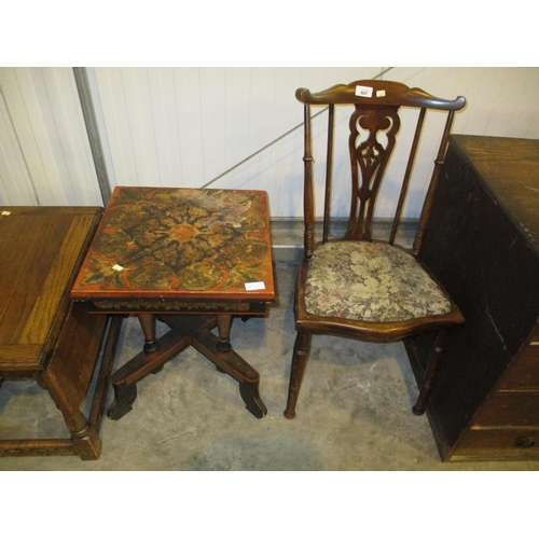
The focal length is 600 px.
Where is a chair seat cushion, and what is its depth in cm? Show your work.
Pixel: (370, 284)
Opposite edges: (308, 274), (448, 302)
Size in the image = √((448 - 308)² + (302 - 274)²) = 143 px
Real size ≈ 37.6 cm
Depth = focal length · real size / size in the image = 600 · 37.6 / 143 = 157.8 cm
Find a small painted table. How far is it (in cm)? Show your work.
Pixel: (181, 277)
Opposite edges: (123, 415), (185, 189)
Size in the image = √((185 - 123)² + (415 - 189)²) = 234 px
Real size ≈ 61.0 cm
Depth = focal length · real size / size in the image = 600 · 61.0 / 234 = 156.4 cm
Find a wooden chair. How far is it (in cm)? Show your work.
Pixel: (359, 261)
Opposite edges: (375, 83), (414, 410)
Size in the image = √((414 - 375)² + (410 - 83)²) = 329 px
Real size ≈ 86.7 cm
Depth = focal length · real size / size in the image = 600 · 86.7 / 329 = 158.1 cm
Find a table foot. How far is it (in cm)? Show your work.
Pixel: (122, 400)
Opposite edges: (112, 418), (130, 384)
Size in the image = √((130 - 112)² + (418 - 384)²) = 38 px
Real size ≈ 11.2 cm
Depth = focal length · real size / size in the image = 600 · 11.2 / 38 = 176.8 cm
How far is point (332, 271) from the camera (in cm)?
161.2
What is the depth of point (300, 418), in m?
1.758
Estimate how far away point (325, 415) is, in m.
1.769
